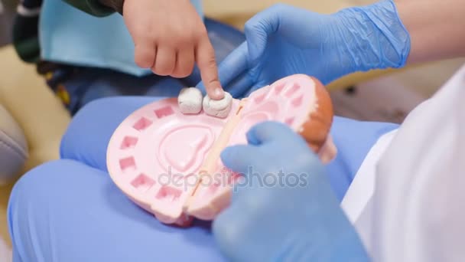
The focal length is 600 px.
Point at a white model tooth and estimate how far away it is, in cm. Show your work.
Pixel: (218, 106)
Edges: (203, 108), (232, 103)
Apparent size = √((232 - 203)² + (108 - 103)²) = 29 px
Actual size ≈ 2.2 cm
Depth = focal length × actual size / apparent size = 600 × 2.2 / 29 = 45.5 cm
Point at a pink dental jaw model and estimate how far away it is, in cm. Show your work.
Pixel: (196, 145)
Edges: (116, 182), (330, 99)
Apparent size = √((330 - 116)² + (182 - 99)²) = 230 px
Actual size ≈ 16.8 cm
Depth = focal length × actual size / apparent size = 600 × 16.8 / 230 = 43.8 cm
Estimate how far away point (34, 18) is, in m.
0.683
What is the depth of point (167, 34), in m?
0.484
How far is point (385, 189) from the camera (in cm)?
39.9
